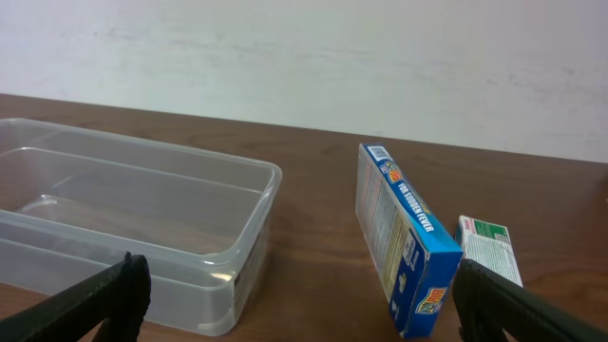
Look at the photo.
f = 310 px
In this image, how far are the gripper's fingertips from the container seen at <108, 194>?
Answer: 34.0 centimeters
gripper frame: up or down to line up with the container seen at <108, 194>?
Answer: down
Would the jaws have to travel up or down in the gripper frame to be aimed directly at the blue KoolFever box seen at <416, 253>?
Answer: down
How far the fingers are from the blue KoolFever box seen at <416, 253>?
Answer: 15.6 centimeters
